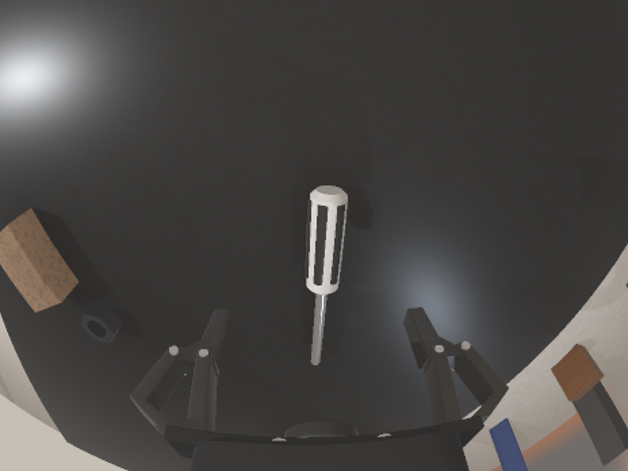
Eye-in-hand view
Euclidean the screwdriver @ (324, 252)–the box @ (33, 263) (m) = 0.210
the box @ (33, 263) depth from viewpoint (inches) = 6.0
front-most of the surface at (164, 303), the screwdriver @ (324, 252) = screwdriver @ (324, 252)
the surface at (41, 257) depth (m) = 0.160
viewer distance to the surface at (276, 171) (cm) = 15.8
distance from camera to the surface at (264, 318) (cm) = 21.1
